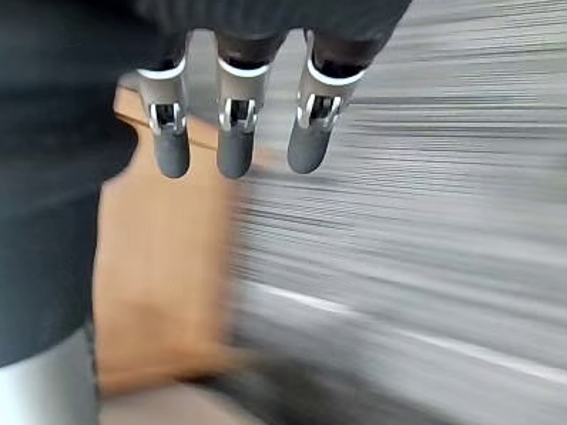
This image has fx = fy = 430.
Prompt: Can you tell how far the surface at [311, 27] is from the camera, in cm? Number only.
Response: 7.3

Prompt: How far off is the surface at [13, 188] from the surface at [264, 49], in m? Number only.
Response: 0.095

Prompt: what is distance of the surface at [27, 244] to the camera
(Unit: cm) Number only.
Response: 6.0

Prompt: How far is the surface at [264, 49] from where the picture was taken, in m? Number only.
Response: 0.132

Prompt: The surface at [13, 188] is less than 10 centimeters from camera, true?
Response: Yes

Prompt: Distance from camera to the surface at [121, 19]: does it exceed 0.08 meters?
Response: No

